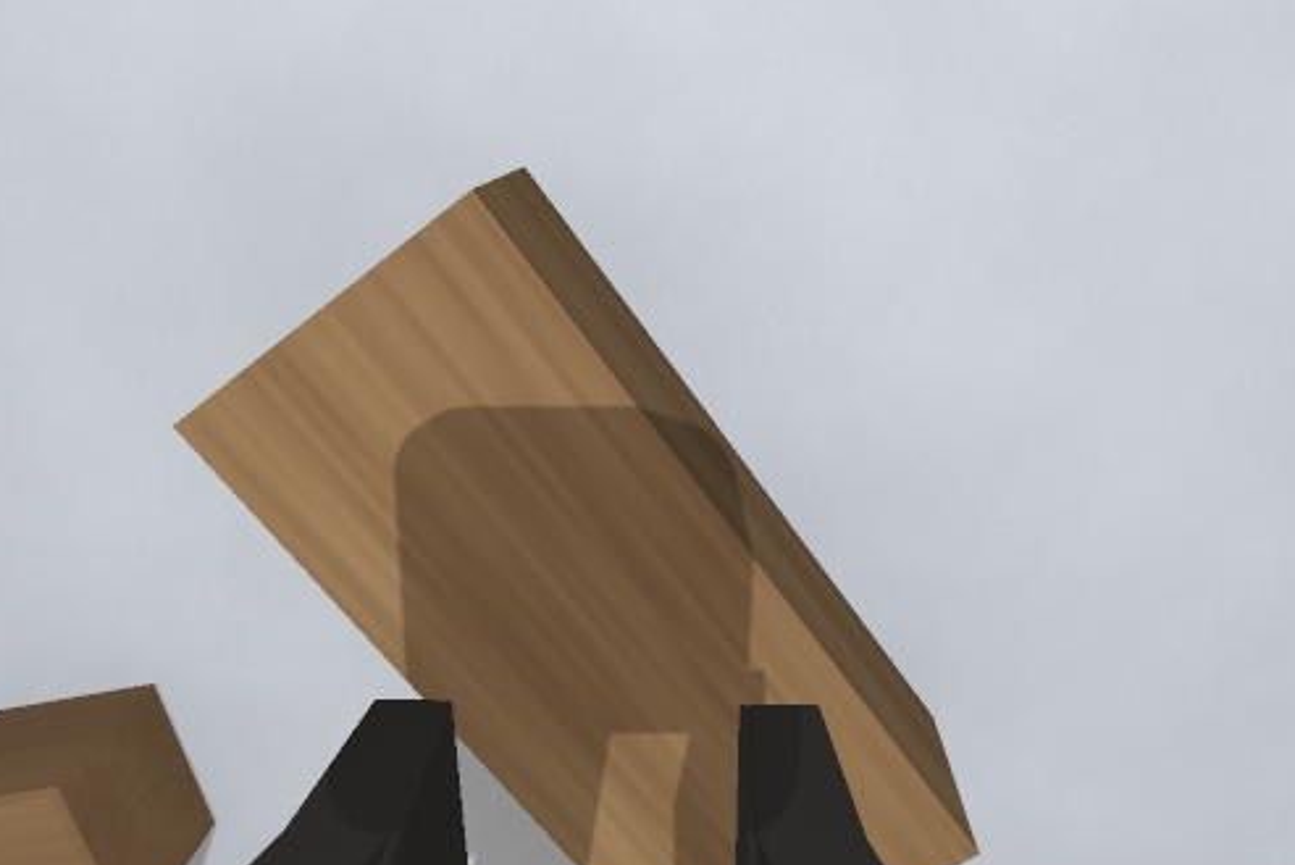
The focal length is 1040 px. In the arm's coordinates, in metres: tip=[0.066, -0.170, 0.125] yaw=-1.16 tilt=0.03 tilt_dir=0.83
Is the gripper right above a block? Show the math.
Block: pixel (571, 563)
Going straight down, the gripper lands at: (627, 629)
Error right in the image ≈ -0.007 m
Error up in the image ≈ 0.009 m
Image right, in the arm's axes = (cos(yaw), sin(yaw)) = (cos(-1.16), sin(-1.16)) = (0.399, -0.917)
Image up, in the arm's axes = (-sin(yaw), cos(yaw)) = (0.917, 0.399)
Move = error right * image right + error up * image up = -0.007 * (0.399, -0.917) + 0.009 * (0.917, 0.399) = (0.005, 0.010) m
New position = tip + move = (0.066, -0.170) + (0.005, 0.010) = (0.071, -0.160) m
Length of the move = sqrt(0.005^2 + 0.010^2) = 0.011 m
Lined up (within 0.02 m)? 0.011 < 0.02, so yes
